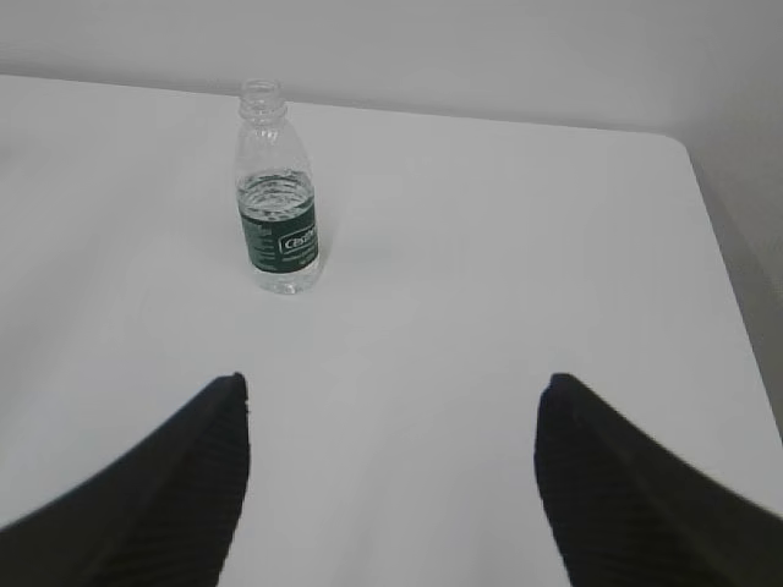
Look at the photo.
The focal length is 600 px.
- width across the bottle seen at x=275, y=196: 0.056m
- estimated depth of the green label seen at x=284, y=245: 0.472m
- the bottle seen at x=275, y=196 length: 0.174m
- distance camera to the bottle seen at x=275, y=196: 0.450m
